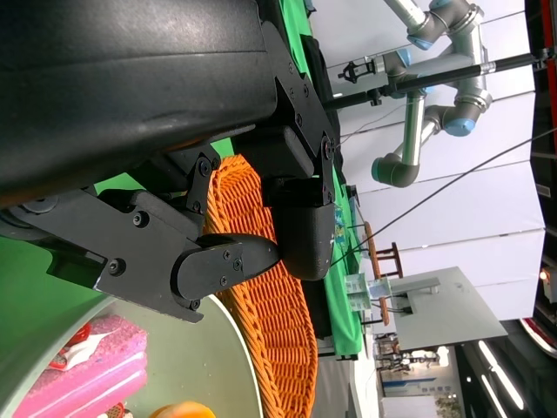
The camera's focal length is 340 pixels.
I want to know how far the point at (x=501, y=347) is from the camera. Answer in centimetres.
459.3

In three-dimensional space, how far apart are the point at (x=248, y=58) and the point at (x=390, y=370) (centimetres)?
547.4

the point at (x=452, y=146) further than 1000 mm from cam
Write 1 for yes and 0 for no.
1

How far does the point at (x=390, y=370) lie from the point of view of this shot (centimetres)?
481.0

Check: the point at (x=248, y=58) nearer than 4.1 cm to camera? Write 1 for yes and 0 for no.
0

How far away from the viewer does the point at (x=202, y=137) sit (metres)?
0.075

